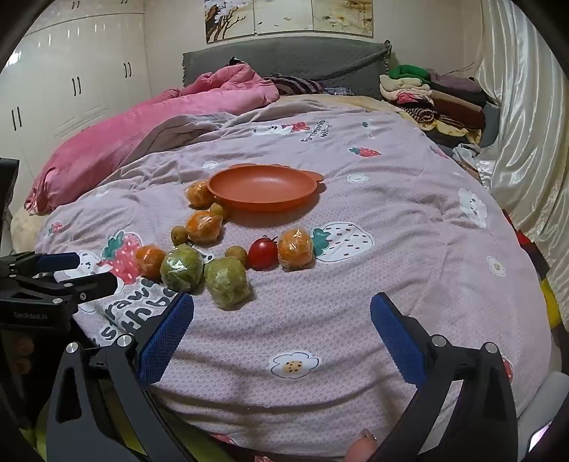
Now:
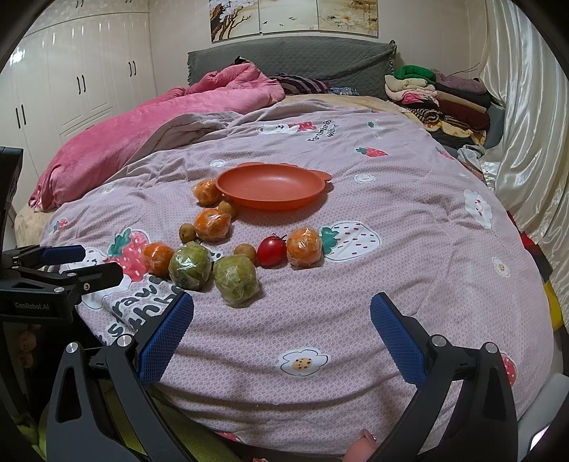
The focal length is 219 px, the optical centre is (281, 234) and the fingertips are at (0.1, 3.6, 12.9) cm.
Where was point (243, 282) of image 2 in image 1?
[233, 285]
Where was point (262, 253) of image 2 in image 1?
[254, 255]
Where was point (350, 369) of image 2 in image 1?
[342, 372]
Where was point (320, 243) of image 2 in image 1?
[311, 244]
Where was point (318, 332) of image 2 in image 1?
[308, 335]
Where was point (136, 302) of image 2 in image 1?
[128, 305]
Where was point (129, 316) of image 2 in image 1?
[121, 319]
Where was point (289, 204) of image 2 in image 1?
[280, 206]
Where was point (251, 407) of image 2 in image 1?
[243, 410]
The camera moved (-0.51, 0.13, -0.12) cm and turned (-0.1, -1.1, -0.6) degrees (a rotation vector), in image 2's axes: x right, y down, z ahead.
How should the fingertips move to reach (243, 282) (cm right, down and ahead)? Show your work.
In image 1: (233, 285)
Lens distortion: small
Corrected for the turn = (233, 285) rotated by (0.1, 1.1, 0.6) degrees = (237, 284)
Disparity in x = 237 - 243 = -6 px, too small to triangulate
Depth ~ 17.9 cm
Right of the camera ~ -3.3 cm
Down from the camera ~ 4.1 cm
Offset = (right, down, depth) - fingertips = (-3.3, 4.1, 17.9) - (0.1, 3.6, 12.9) = (-3.4, 0.5, 5.0) cm
Is that point where the fingertips would close? no
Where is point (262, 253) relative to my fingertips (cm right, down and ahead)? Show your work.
In image 1: (254, 255)
Lens distortion: small
Corrected for the turn = (254, 255) rotated by (0.1, 1.1, 0.6) degrees = (258, 254)
Disparity in x = 258 - 262 = -4 px, too small to triangulate
Depth ~ 22.5 cm
Right of the camera = (x - centre x) * depth / focal length = (262 - 281) * 22.5 / 219 = -2.0 cm
Down from the camera = (y - centre y) * depth / focal length = (253 - 234) * 22.5 / 219 = 2.0 cm
Offset = (right, down, depth) - fingertips = (-2.0, 2.0, 22.5) - (0.1, 3.6, 12.9) = (-2.1, -1.6, 9.6) cm
Is that point where the fingertips would close? no
